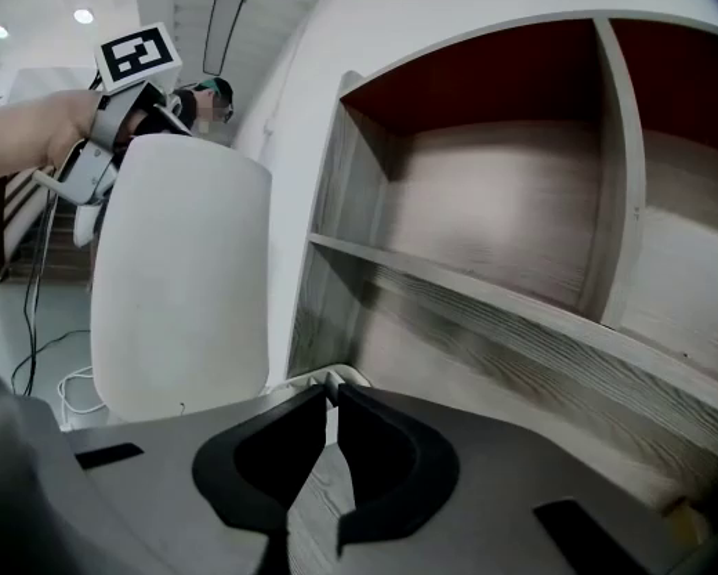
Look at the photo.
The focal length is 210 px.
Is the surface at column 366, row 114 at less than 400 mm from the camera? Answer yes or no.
Yes.
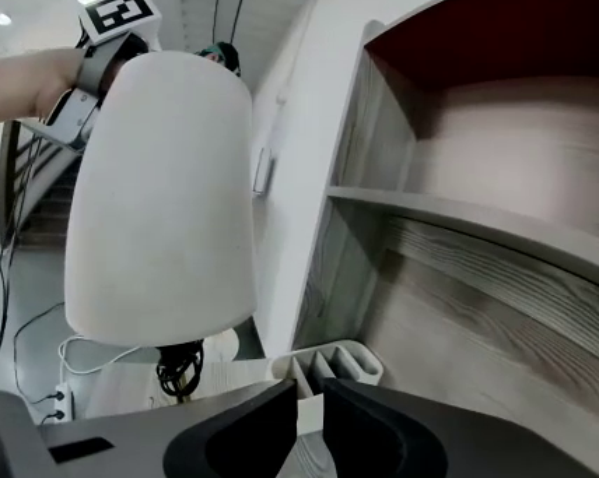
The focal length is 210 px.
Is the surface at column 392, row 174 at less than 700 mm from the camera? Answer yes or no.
Yes.
